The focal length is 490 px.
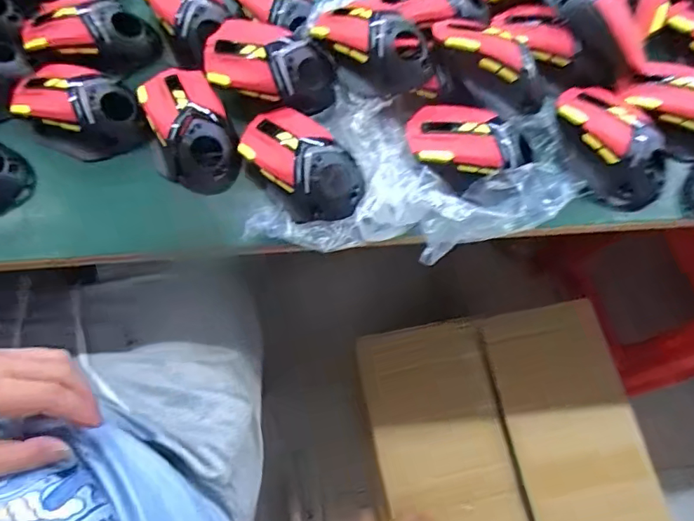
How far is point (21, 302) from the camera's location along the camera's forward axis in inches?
22.57

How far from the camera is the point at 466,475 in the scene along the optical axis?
0.662 m

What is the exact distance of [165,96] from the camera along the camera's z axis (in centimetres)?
43.1

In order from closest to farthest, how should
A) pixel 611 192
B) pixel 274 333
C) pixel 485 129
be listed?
1. pixel 485 129
2. pixel 611 192
3. pixel 274 333

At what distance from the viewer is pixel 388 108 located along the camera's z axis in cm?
42.7

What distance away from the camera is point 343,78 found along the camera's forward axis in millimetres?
434

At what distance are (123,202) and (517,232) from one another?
349 mm

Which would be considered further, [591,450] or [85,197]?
[591,450]

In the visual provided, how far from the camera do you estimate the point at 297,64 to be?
426 millimetres

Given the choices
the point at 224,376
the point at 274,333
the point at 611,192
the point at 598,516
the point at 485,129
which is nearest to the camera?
the point at 485,129

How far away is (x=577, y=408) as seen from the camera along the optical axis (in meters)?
0.705

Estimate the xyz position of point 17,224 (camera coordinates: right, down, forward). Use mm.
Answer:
(-288, -32, 430)

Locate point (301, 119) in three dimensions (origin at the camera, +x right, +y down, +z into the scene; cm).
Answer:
(-3.9, -12.1, 42.6)

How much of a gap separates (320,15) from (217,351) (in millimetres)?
342

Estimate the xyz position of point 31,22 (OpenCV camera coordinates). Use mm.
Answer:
(-299, -226, 467)

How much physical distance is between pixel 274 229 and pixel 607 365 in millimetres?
556

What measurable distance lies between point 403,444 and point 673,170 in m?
0.450

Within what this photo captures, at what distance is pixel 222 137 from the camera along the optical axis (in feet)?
1.403

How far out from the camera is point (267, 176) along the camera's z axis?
0.415 meters

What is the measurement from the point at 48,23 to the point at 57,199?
16.3 centimetres

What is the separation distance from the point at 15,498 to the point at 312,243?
0.274 m

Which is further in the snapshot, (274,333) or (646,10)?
(274,333)

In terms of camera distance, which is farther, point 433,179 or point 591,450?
point 591,450
